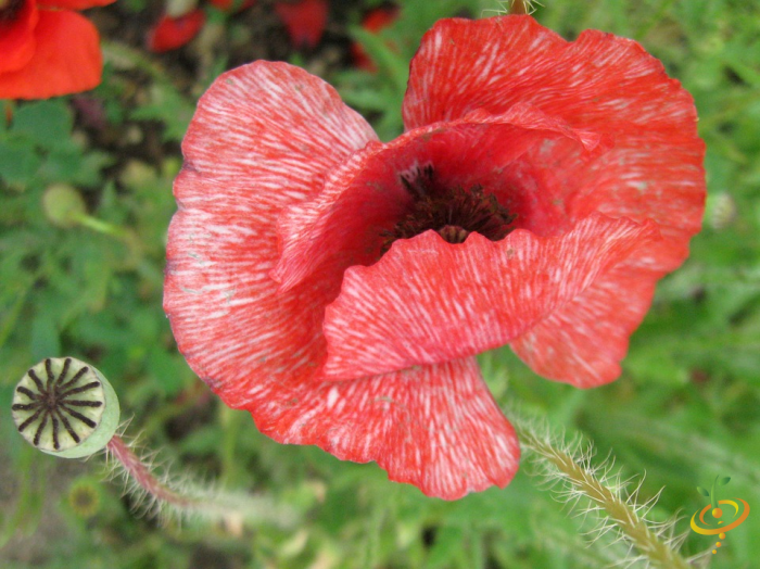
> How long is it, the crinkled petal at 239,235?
0.042 meters
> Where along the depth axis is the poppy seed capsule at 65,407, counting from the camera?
0.115 meters
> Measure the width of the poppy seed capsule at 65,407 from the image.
0.012 meters
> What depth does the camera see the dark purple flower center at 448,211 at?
0.137 meters
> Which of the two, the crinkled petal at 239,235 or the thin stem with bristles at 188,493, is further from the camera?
the thin stem with bristles
